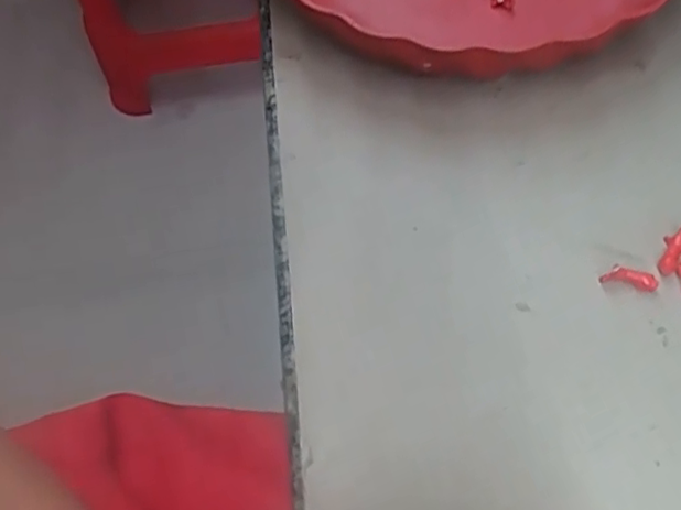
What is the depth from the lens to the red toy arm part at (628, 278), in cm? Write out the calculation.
Edges: (600, 276), (658, 286)
True size parallel to the image plane ≈ 2.5 cm
Size in the image = √((658 - 600)² + (286 - 276)²) = 59 px
Focal length ≈ 700 px
Depth = focal length · true size / size in the image = 700 · 2.5 / 59 = 29.7 cm
